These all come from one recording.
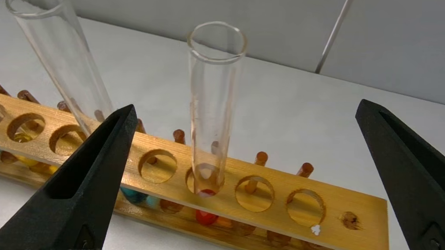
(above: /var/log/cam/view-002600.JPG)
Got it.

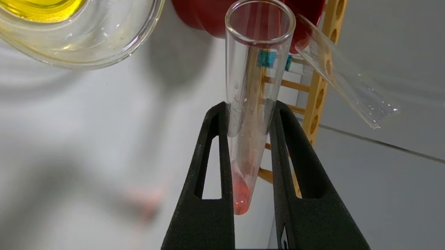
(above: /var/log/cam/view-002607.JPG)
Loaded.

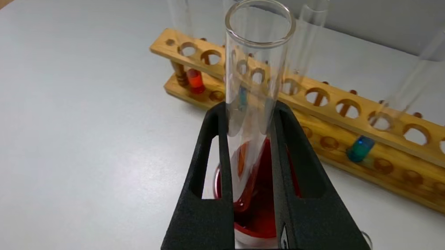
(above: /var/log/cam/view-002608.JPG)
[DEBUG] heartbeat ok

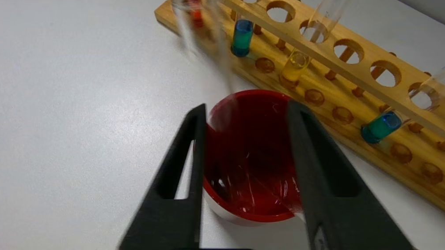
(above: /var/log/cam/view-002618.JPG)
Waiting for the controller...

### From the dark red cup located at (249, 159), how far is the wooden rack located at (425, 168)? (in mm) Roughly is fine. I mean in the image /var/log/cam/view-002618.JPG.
160

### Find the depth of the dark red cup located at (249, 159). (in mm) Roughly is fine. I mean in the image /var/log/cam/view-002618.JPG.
240

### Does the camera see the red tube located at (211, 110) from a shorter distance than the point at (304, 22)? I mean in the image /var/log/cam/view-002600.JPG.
Yes

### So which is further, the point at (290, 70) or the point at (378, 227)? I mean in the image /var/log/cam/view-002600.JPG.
point at (290, 70)

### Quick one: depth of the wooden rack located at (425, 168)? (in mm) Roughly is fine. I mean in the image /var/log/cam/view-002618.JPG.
254

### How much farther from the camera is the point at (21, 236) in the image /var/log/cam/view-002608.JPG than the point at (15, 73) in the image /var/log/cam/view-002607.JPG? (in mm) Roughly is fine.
170

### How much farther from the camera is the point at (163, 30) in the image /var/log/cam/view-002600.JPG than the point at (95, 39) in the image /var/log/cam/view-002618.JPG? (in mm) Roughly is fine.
59

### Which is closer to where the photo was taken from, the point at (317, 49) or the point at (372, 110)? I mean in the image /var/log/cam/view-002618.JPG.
point at (317, 49)

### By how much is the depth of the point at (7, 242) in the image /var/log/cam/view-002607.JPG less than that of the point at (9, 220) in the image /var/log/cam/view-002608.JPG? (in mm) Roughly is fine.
161

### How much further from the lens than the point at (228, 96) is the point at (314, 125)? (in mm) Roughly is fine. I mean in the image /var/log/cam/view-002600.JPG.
201

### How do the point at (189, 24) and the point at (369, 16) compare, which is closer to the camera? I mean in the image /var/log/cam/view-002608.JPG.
point at (189, 24)

